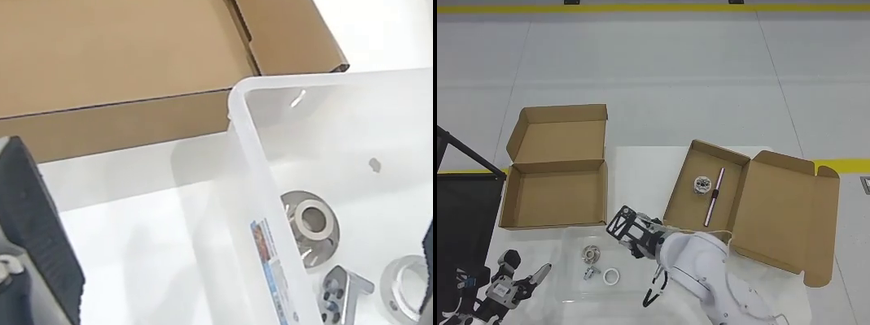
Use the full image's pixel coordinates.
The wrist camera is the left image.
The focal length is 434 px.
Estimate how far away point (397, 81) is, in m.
0.296
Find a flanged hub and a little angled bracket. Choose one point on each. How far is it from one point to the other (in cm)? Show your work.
Flanged hub: at (310, 220), depth ≈ 30.9 cm
Little angled bracket: at (342, 292), depth ≈ 28.9 cm
Offset across the image ≈ 4.9 cm
Depth offset = 30.9 − 28.9 = 2.0 cm
Total distance = √(offset across the image² + depth offset²) = √(4.9² + 2.0²) = 5.3 cm
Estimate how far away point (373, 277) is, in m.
0.320
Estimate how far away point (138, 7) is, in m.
0.377
